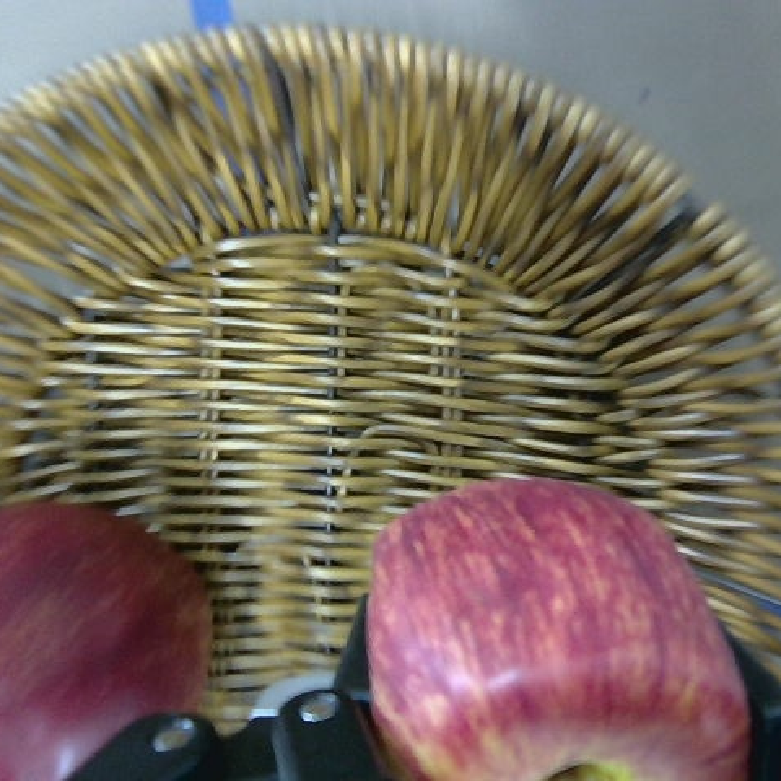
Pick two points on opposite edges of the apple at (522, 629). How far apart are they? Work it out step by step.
Real size ≈ 5.4 cm
Opposite edges: (366, 629), (719, 629)
Size in pixels = 719 - 366 = 353 px
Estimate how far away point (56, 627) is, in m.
0.158
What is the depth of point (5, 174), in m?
0.174
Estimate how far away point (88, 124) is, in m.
0.170
